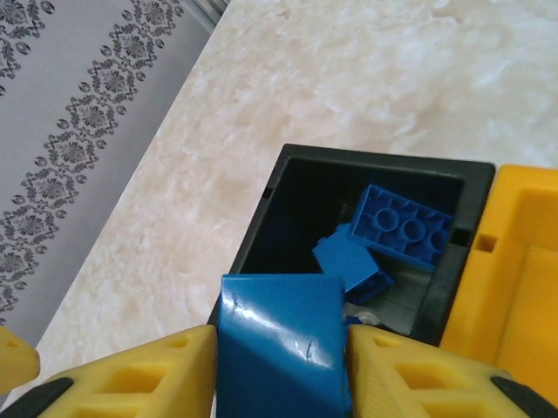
Is the blue brick located at [277, 326] inside 2 centimetres of the manipulator's finger tips?
a. No
b. Yes
b. Yes
Is the black bin located at [258, 218] positioned to the left or right of the gripper in this frame?
a. right
b. left
b. left
how far forward must the claw go to be level with the black bin located at [258, 218]
a. 12 centimetres
b. 6 centimetres
a. 12 centimetres
